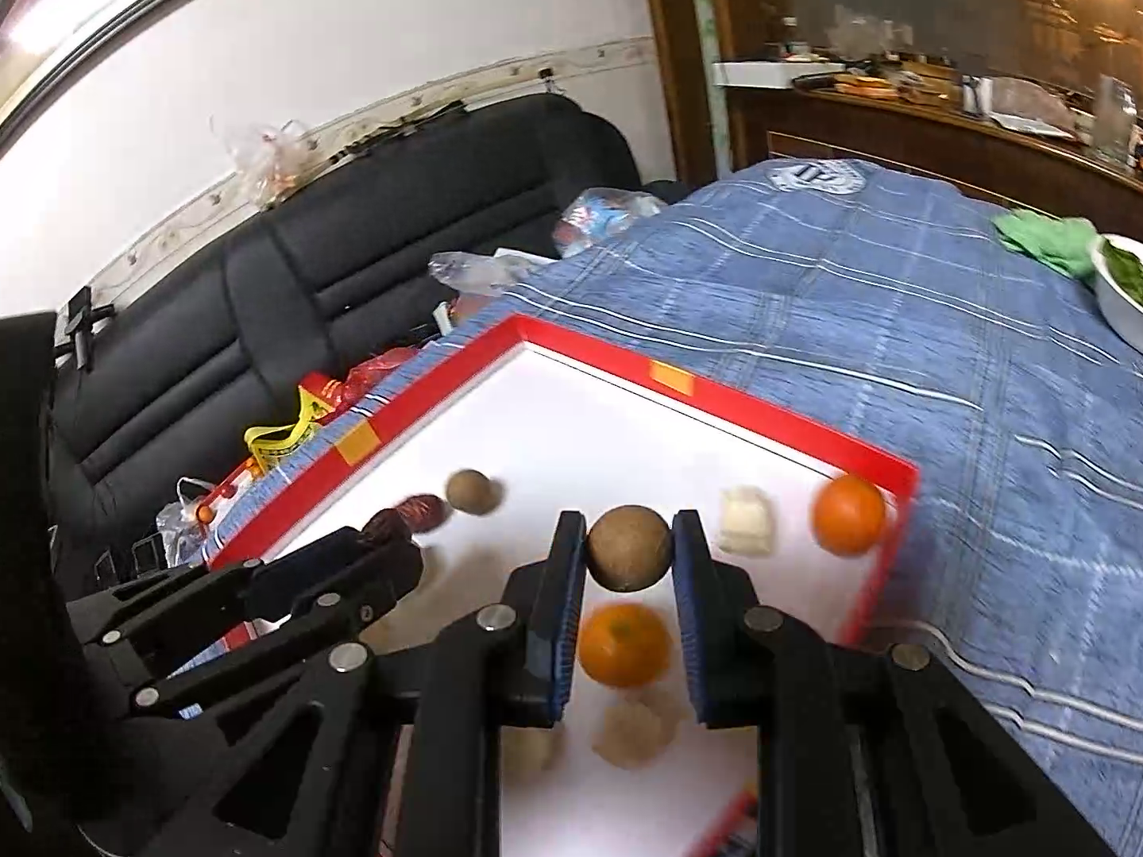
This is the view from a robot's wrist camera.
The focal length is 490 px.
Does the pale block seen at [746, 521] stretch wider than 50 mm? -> no
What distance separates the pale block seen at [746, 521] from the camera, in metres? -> 0.19 m
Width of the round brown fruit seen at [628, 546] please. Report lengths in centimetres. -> 2 cm
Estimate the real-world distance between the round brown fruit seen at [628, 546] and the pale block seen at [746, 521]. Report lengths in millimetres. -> 98 mm
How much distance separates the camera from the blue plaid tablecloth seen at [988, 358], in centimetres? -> 23 cm
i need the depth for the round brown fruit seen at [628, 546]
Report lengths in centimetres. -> 10 cm
